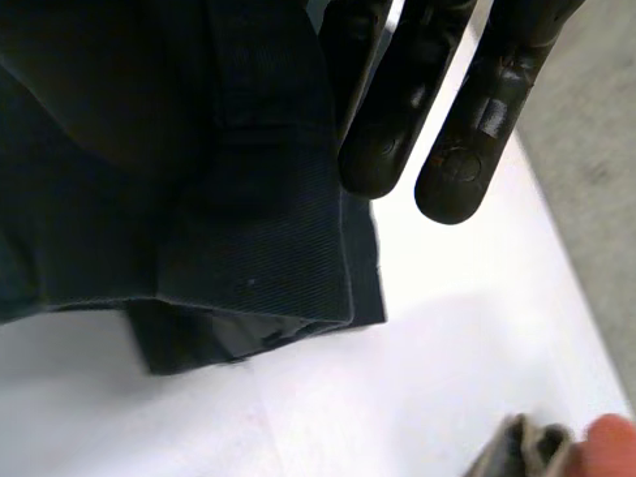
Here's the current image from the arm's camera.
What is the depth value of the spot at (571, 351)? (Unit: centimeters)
60.4 cm.
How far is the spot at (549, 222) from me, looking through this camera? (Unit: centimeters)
69.1 cm.
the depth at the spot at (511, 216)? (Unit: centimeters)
60.9 cm.
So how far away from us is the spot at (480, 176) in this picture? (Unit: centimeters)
11.3 cm.
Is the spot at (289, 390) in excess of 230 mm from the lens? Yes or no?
Yes.
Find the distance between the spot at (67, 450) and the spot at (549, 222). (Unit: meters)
0.637 m.
